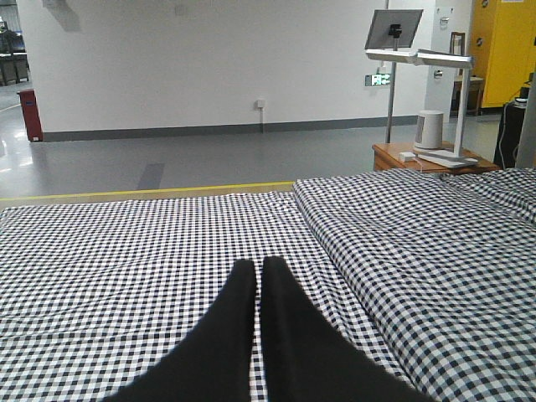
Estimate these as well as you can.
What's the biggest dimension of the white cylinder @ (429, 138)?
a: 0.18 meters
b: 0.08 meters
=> a: 0.18 meters
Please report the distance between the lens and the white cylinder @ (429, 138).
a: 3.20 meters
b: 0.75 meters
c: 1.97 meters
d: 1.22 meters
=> c: 1.97 meters
